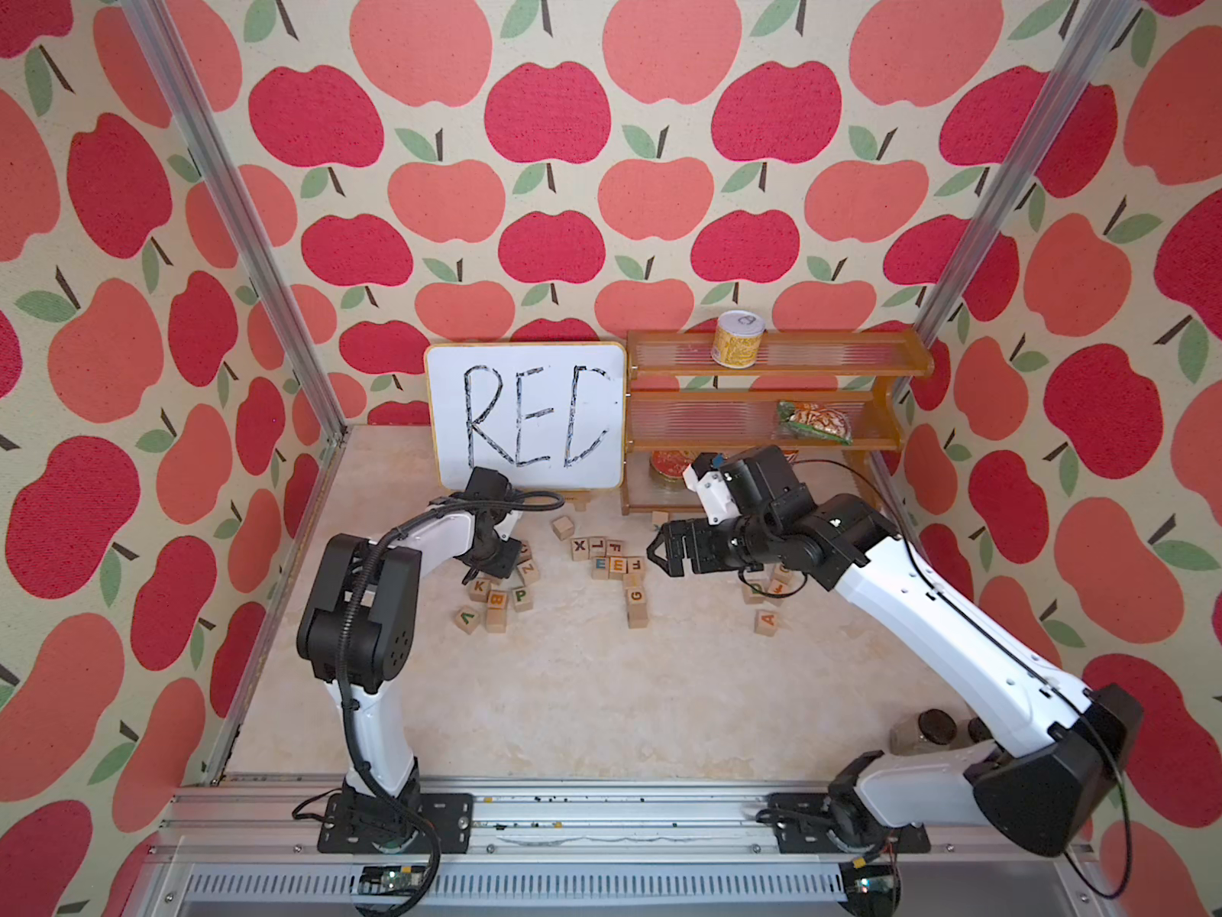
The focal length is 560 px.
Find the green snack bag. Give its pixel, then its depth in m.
(818, 419), 0.955 m
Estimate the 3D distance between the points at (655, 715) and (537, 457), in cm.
47.7
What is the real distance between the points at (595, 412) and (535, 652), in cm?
42.2
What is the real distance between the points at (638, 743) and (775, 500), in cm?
46.1
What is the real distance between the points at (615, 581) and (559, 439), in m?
0.272
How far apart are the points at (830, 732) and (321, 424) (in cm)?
113.6
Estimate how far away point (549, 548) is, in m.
1.038
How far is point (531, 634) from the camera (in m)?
0.933
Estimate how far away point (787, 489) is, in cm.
56.7
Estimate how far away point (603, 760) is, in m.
0.807
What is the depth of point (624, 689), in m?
0.871
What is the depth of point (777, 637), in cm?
92.4
